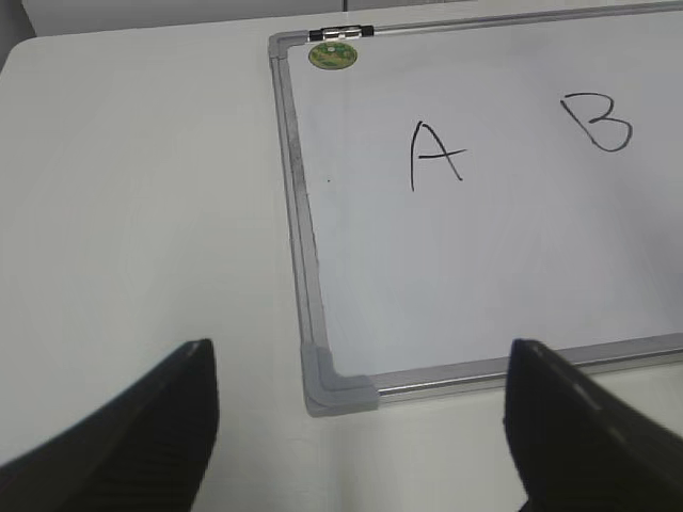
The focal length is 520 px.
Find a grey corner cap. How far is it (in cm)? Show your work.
Position in the image: (333, 395)
Edge pixels: (303, 381), (363, 376)
Size in pixels = √((363 − 303)² + (381 − 376)²) = 60 px
Physical size ≈ 4.0 cm
Depth = focal length × physical size / size in pixels = 520 × 4.0 / 60 = 34.7 cm
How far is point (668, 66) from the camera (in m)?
0.579
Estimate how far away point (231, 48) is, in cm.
60.0
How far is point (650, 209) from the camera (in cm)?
45.0
